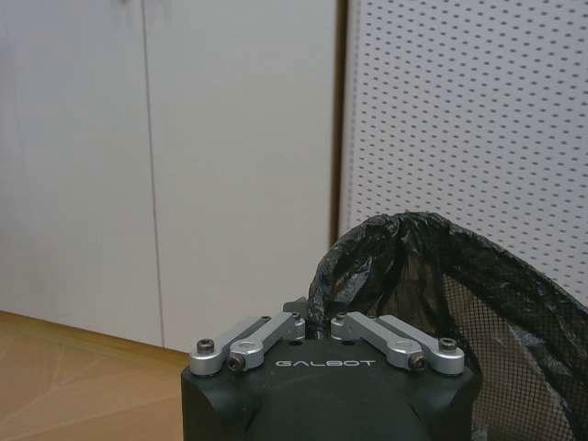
* **farther item, the spot at (158, 175) vs the spot at (312, 163):** spot at (158, 175)
* **the spot at (312, 163) ↔ the spot at (96, 226) distance (cm):** 53.9
* **range to the spot at (164, 337) (cm):** 83.2
* **the spot at (382, 62) distance from viewpoint (cm):** 58.7
* **farther target (the spot at (96, 226), the spot at (292, 187)):** spot at (96, 226)
* **the spot at (165, 99) z distance from camera (cm):** 71.7
* **straight-line distance the spot at (158, 175) to the spot at (164, 337) (cm):** 37.4
